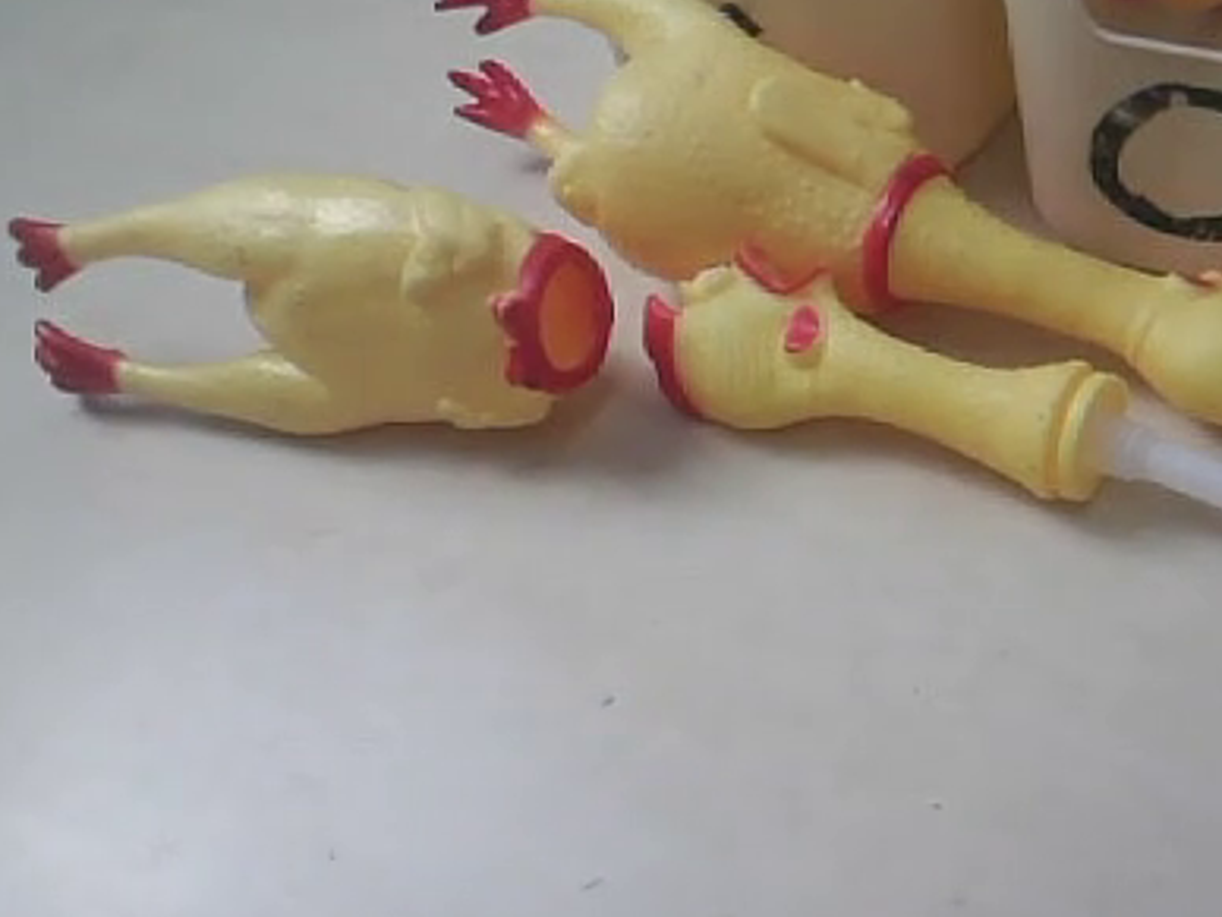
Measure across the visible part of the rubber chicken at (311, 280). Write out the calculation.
Real size ≈ 8.5 cm
Edge pixels: (311, 178), (311, 433)
Apparent size = 433 − 178 = 255 px
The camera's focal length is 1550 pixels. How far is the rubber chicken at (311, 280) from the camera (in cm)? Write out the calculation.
Distance = focal length × real size ÷ apparent size = 1550 × 8.5 ÷ 255 = 51.7 cm
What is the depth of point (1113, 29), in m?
0.46
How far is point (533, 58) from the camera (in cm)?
67.7
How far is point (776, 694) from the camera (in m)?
0.45
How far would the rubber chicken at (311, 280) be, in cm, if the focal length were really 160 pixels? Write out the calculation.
Distance = focal length × real size ÷ apparent size = 160 × 8.5 ÷ 255 = 5.3 cm
